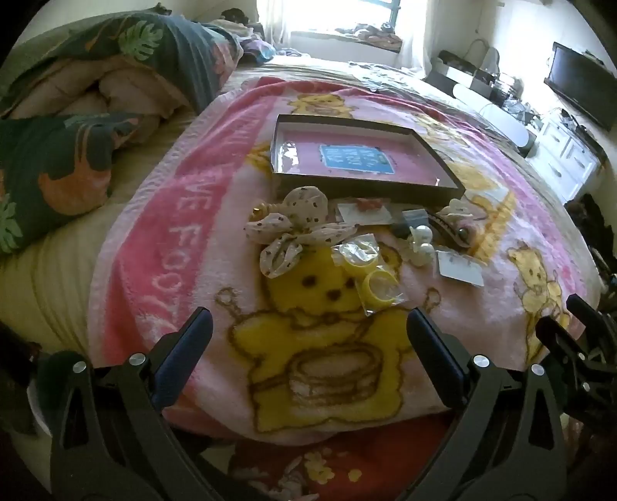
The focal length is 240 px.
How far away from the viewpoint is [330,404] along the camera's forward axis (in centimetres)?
17.8

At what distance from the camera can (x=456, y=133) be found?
61.8 centimetres

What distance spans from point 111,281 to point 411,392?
328mm

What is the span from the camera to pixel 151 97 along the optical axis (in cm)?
36.6

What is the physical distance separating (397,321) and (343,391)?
83 millimetres

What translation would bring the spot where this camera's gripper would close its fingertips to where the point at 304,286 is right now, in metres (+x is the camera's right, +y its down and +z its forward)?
(-0.003, 0.003, 0.090)

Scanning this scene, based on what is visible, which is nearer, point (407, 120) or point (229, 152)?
point (229, 152)

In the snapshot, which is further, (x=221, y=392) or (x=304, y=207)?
(x=304, y=207)

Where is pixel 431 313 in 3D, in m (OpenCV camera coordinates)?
(0.127, 0.070, 0.214)

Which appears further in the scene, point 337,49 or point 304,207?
point 337,49

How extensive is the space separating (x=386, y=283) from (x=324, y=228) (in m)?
0.08

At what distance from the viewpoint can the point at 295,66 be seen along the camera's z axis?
1036 mm

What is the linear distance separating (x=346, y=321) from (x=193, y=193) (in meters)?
0.26

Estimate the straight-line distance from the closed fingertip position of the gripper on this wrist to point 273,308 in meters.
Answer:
0.08

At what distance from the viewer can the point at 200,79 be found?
389mm

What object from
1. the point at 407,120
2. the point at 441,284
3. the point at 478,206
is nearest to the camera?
the point at 441,284

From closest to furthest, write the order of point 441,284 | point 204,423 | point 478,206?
1. point 204,423
2. point 441,284
3. point 478,206

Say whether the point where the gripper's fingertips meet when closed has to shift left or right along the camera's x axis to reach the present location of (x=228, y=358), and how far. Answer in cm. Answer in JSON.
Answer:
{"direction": "left", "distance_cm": 6.8}

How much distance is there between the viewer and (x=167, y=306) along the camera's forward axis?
0.640ft

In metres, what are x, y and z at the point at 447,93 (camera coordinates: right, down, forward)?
(1.543, -1.686, 1.902)

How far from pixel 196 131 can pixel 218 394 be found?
46.0 centimetres

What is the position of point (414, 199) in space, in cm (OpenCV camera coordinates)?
(15.7, -6.8, 32.2)

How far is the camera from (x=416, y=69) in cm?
202.3

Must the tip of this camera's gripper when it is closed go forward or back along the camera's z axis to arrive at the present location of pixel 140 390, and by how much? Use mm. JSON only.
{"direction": "back", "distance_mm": 83}

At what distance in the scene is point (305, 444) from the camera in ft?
0.64

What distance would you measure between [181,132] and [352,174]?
0.41m

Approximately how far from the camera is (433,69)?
195.2 cm
